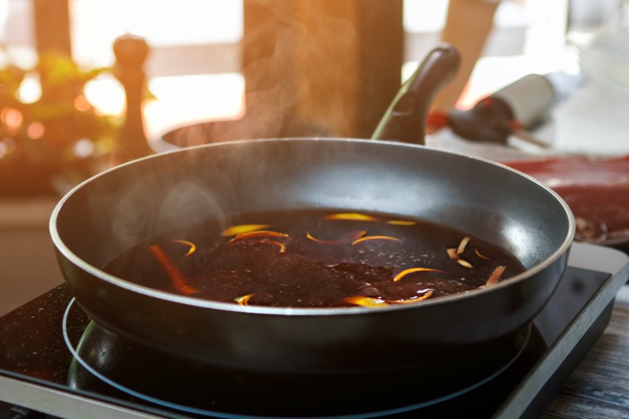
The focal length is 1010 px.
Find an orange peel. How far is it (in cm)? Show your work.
Position in the image: (258, 234)
Edges: (230, 240), (287, 234)
Apparent size = √((287 − 230)² + (240 − 234)²) = 57 px
Physical size ≈ 3.7 cm
Depth = focal length × physical size / apparent size = 1010 × 3.7 / 57 = 65.6 cm
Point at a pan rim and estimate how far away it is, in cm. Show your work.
Position in the image: (305, 311)
Edges: (56, 246), (573, 235)
Apparent size = √((573 − 56)² + (246 − 235)²) = 517 px
Physical size ≈ 23.7 cm
Depth = focal length × physical size / apparent size = 1010 × 23.7 / 517 = 46.3 cm
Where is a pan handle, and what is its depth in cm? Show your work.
Position in the image: (418, 97)
Edges: (389, 139), (453, 47)
Apparent size = √((453 − 389)² + (139 − 47)²) = 112 px
Physical size ≈ 7.9 cm
Depth = focal length × physical size / apparent size = 1010 × 7.9 / 112 = 71.2 cm
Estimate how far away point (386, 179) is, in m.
0.714
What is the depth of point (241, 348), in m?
0.459
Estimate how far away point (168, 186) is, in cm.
67.9
